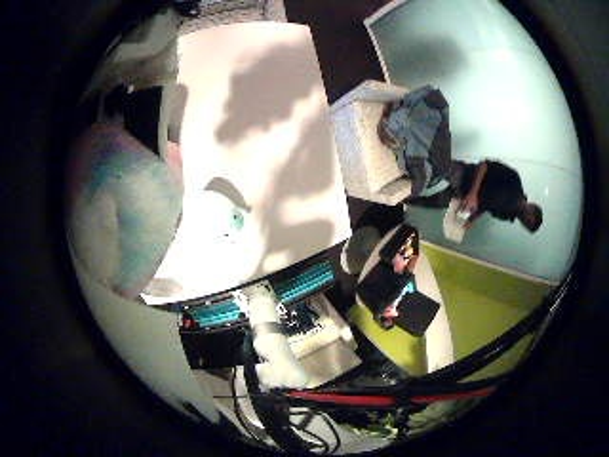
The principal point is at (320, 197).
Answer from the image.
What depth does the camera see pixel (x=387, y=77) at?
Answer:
approx. 1477 millimeters
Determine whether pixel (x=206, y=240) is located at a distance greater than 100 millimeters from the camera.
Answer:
yes
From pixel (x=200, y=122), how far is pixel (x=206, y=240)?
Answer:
approx. 268 millimeters
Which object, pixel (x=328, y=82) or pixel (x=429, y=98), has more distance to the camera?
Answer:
pixel (x=328, y=82)
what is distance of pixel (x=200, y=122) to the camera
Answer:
approx. 242 millimeters
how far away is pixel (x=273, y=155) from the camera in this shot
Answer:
approx. 340 millimeters
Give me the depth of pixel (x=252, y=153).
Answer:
approx. 316 millimeters
